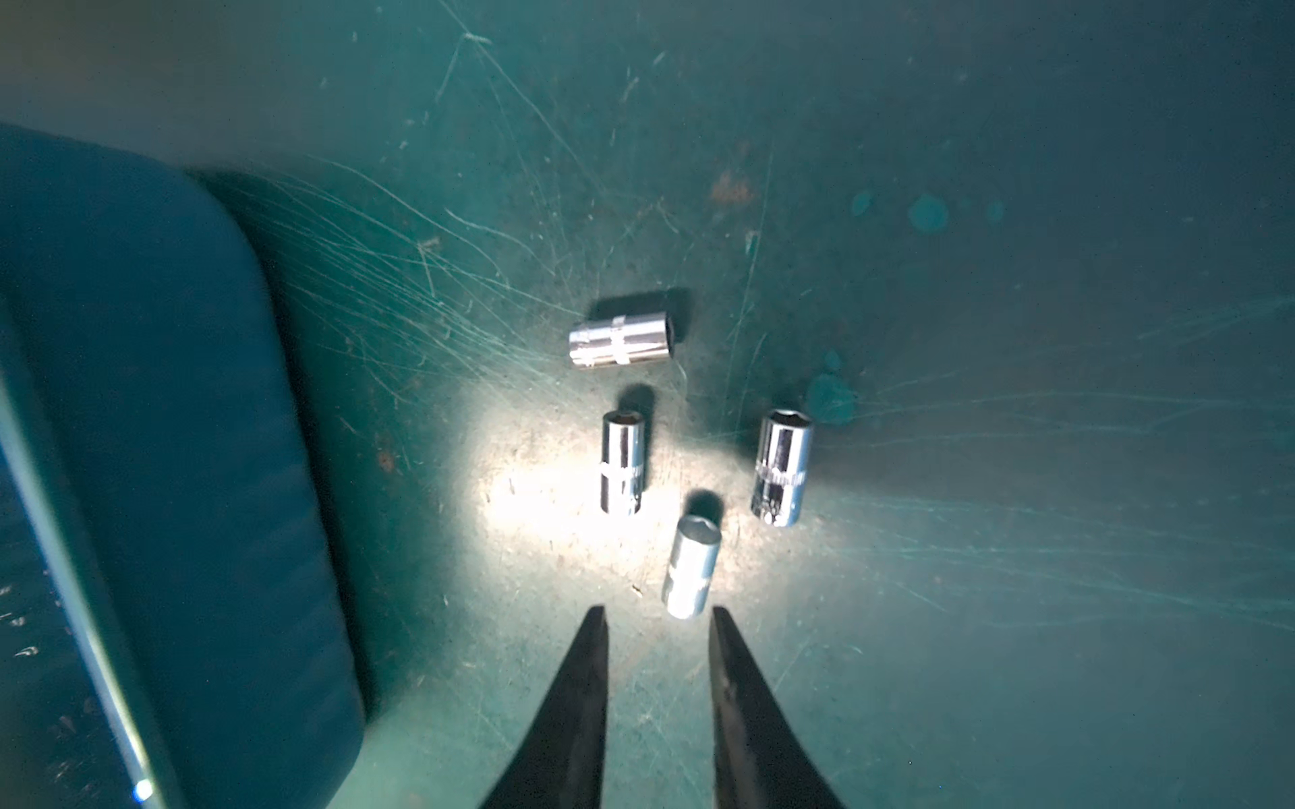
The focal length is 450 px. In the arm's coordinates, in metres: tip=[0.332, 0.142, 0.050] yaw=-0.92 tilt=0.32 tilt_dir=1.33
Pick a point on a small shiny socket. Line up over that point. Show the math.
Small shiny socket: pixel (695, 551)
Where the gripper would land: (670, 563)
Offset right in the image ≈ 0.006 m
Offset up in the image ≈ 0.005 m
Image right, in the arm's axes = (cos(yaw), sin(yaw)) = (cos(-0.92), sin(-0.92)) = (0.606, -0.796)
Image up, in the arm's axes = (-sin(yaw), cos(yaw)) = (0.796, 0.606)
Move = offset right * image right + offset up * image up = 0.006 * (0.606, -0.796) + 0.005 * (0.796, 0.606) = (0.008, -0.002) m
Goal = tip + move = (0.332, 0.142) + (0.008, -0.002) = (0.340, 0.140) m
Distance to move = sqrt(0.008^2 + (-0.002)^2) = 0.008 m
Already lined up (within 0.02 m)? 0.008 < 0.02, so yes
